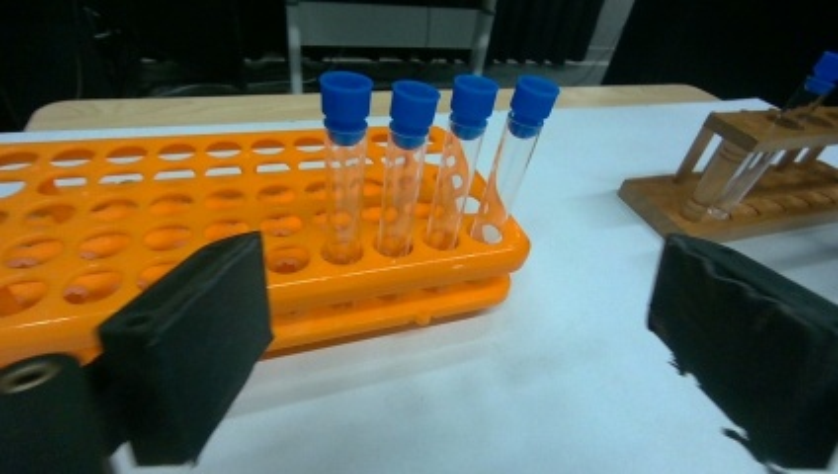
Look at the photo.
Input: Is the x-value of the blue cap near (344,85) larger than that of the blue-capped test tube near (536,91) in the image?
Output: no
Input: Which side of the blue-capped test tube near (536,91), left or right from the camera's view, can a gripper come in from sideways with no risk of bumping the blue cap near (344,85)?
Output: right
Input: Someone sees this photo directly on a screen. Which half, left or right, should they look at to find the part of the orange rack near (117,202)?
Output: left
